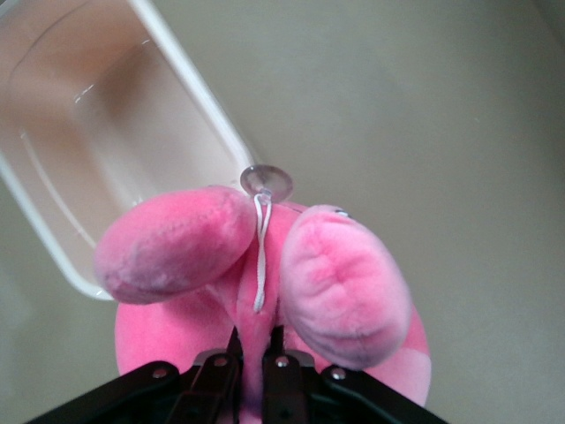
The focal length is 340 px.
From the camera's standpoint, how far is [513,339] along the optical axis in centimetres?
43.3

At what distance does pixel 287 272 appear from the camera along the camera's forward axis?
136 millimetres

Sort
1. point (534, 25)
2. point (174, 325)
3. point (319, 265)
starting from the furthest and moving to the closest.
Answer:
1. point (534, 25)
2. point (174, 325)
3. point (319, 265)

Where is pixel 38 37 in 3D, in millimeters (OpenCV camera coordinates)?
(-290, -207, 399)

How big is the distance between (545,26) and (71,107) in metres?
0.632

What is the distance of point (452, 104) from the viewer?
42.5cm

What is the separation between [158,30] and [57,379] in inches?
21.31

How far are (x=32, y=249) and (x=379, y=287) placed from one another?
590mm

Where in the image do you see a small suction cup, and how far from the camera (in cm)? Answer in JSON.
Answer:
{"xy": [267, 184], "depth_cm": 19.0}

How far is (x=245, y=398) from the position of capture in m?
0.123

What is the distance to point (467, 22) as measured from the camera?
0.416m

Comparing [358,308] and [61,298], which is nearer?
[358,308]

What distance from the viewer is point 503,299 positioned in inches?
16.98

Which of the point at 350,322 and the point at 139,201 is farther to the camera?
the point at 139,201

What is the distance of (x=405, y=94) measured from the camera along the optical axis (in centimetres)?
43.2

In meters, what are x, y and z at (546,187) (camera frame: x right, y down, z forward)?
(0.322, -0.032, 0.415)

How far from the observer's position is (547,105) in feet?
1.340

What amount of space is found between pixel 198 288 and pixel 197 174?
351 millimetres
